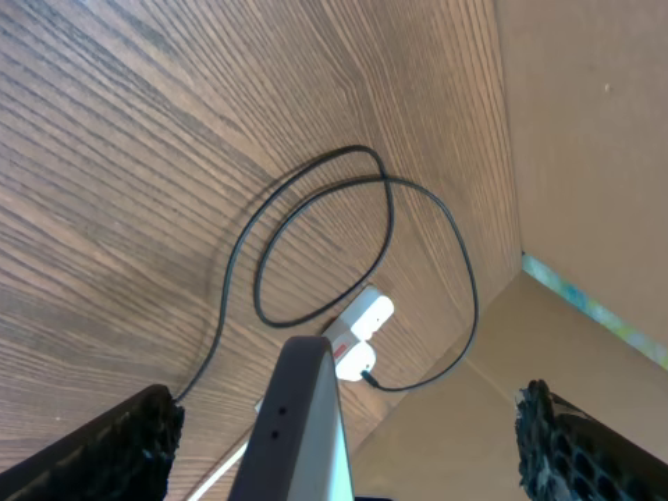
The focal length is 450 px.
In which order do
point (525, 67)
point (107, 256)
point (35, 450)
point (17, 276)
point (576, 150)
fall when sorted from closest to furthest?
point (17, 276) < point (107, 256) < point (35, 450) < point (525, 67) < point (576, 150)

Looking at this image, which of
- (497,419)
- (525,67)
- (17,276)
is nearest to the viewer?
(17,276)

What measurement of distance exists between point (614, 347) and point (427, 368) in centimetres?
33.1

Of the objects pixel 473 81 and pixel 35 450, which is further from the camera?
pixel 473 81

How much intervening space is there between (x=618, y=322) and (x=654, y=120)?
1.591 ft

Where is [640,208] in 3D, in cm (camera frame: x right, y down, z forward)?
(33.9, -4.7, 47.9)

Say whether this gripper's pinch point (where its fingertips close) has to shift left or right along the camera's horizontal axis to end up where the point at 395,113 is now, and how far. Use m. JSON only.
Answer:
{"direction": "right", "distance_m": 0.053}

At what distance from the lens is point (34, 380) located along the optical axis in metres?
0.335

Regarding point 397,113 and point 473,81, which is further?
point 473,81

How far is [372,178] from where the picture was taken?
43.7 centimetres

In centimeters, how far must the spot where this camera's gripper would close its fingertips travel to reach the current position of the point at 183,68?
24.6

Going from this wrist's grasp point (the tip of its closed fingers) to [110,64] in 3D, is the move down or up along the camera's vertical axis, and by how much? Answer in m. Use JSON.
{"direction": "up", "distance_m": 0.134}

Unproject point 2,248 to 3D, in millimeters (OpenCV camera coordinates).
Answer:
(-192, -1, 269)

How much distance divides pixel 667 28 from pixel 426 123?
202 mm

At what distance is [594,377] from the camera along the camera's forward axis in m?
0.752

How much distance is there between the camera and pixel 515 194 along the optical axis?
670 mm

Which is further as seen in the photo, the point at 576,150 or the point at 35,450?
the point at 576,150

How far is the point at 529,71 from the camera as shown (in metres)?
0.448

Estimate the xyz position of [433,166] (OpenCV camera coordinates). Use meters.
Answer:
(0.110, -0.093, 0.493)

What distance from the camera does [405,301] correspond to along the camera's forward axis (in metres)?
0.639

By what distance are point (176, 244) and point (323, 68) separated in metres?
0.170

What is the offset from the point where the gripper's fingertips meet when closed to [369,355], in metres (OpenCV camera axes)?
(0.039, 0.091, 0.442)

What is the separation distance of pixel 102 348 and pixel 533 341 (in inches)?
28.58

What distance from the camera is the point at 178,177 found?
0.312 meters

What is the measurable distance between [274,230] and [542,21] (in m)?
0.298

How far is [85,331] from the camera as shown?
338 millimetres

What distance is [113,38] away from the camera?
0.242 m
